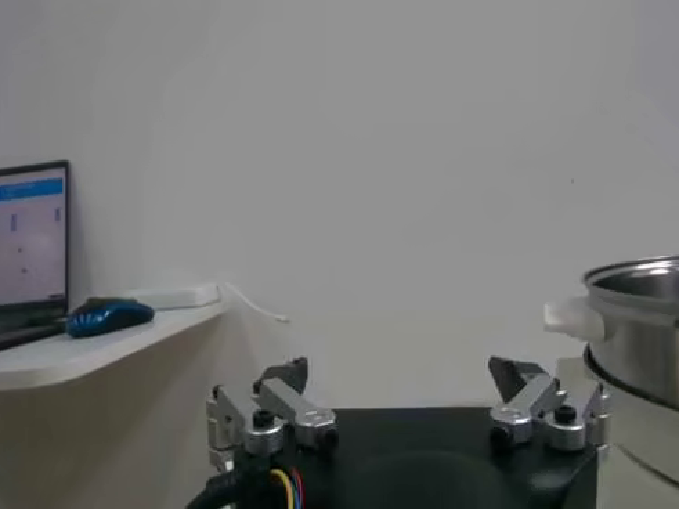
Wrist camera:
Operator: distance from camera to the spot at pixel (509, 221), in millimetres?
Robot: 648 mm.
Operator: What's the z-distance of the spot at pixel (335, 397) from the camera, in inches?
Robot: 28.0 in.
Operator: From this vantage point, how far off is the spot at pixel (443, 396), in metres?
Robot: 0.680 m.
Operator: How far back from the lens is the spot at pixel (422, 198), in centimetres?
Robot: 67.2 cm.
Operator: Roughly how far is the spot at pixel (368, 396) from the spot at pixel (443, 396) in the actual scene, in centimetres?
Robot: 11.5 cm.
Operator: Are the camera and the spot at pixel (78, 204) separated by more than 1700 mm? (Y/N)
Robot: N.
